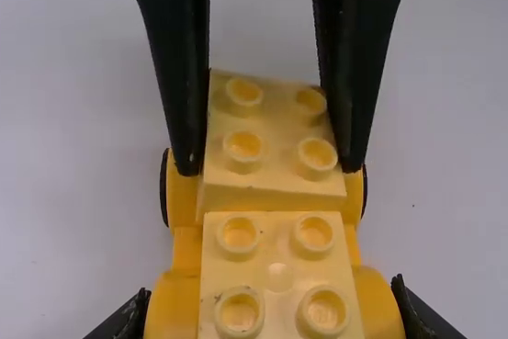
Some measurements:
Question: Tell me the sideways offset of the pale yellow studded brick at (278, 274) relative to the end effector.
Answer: 0.4 centimetres right

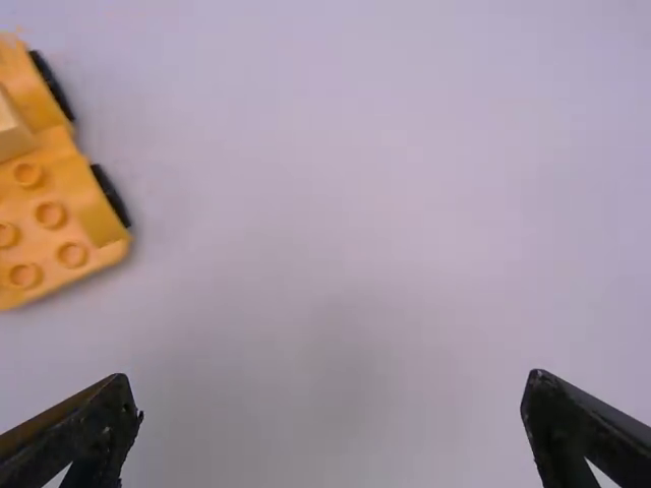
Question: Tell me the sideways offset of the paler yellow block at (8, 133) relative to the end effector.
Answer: 10.2 centimetres left

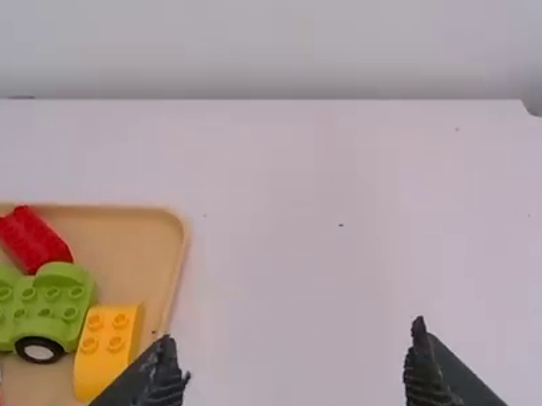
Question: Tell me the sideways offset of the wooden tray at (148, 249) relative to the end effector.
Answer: 10.2 centimetres left

